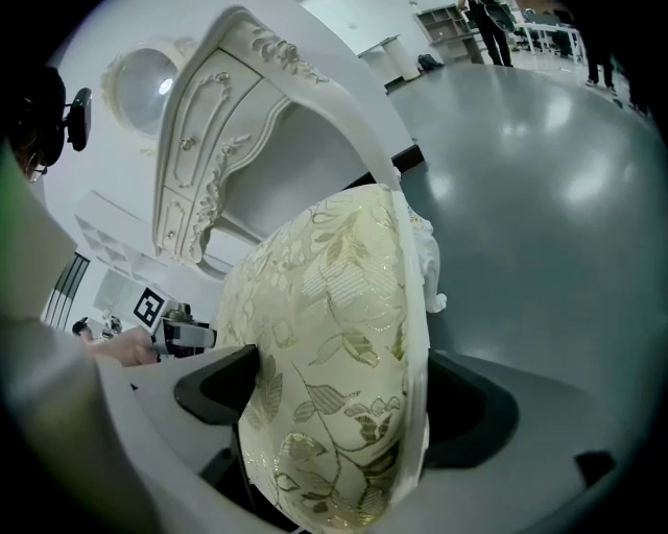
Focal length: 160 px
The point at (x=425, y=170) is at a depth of 61.6 centimetres.
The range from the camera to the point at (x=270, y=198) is 74.6 centimetres.
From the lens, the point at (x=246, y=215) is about 80.1 centimetres away.
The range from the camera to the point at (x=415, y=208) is 60.0 centimetres.
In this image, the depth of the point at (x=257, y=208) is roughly 77.7 centimetres.
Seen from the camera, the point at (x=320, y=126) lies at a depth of 49.7 centimetres.
